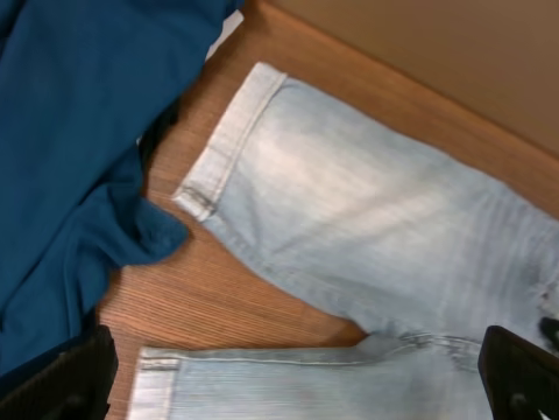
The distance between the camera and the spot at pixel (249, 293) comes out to 384 mm.
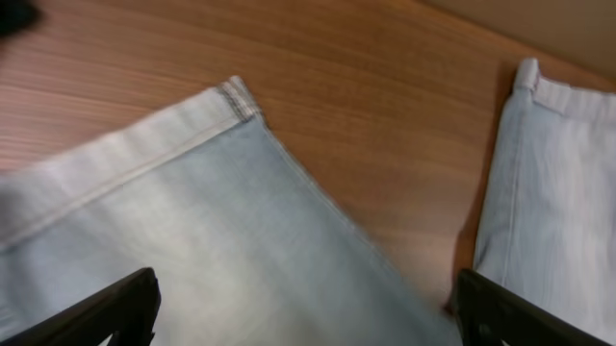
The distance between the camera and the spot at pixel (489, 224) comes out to 297 mm.
